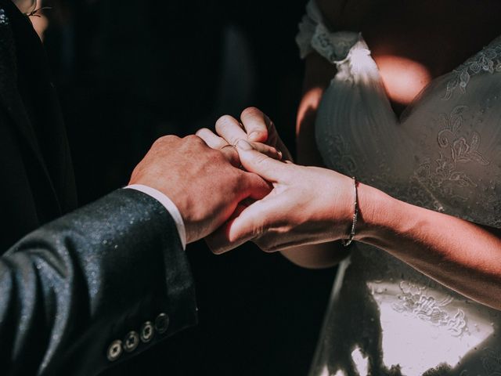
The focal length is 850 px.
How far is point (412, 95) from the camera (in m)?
1.03
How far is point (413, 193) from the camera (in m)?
1.02
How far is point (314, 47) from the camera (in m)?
1.12
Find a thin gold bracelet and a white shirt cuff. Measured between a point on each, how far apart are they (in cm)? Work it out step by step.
Thin gold bracelet: at (355, 215), depth ≈ 85.0 cm
White shirt cuff: at (167, 206), depth ≈ 72.2 cm
Offset in the image plane ≈ 17.7 cm
Depth offset = 85.0 - 72.2 = 12.8 cm
Distance = √(offset in the image plane² + depth offset²) = √(17.7² + 12.8²) = 21.8 cm
